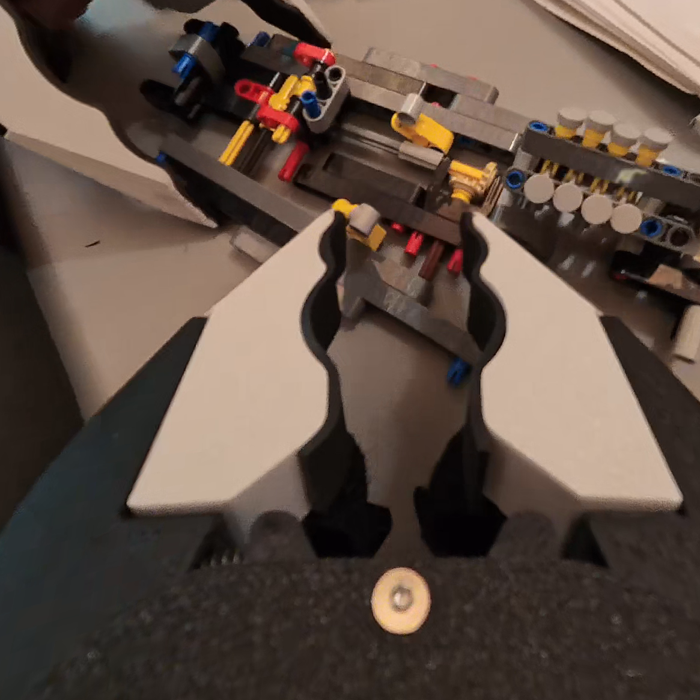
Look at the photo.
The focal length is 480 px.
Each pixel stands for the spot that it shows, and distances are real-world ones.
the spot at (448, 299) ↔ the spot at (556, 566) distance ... 115 mm
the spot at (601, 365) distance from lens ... 80 mm
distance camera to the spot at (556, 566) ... 55 mm
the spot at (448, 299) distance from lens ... 162 mm
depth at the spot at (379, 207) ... 164 mm
